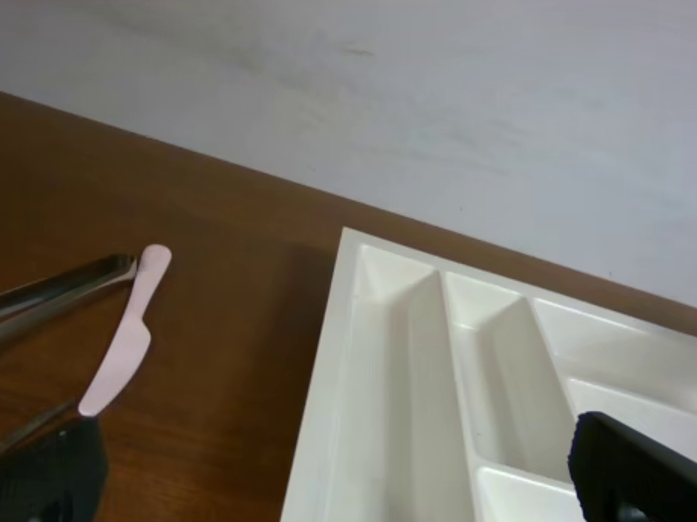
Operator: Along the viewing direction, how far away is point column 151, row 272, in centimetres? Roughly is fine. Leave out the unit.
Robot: 38
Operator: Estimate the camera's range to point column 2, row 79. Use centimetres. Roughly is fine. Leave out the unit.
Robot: 59
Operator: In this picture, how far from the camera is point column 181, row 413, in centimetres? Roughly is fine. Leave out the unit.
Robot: 29
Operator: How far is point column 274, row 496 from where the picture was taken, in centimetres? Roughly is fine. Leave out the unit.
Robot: 26
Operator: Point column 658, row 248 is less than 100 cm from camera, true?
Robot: Yes.
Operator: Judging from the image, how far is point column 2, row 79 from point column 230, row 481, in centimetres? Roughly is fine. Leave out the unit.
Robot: 60
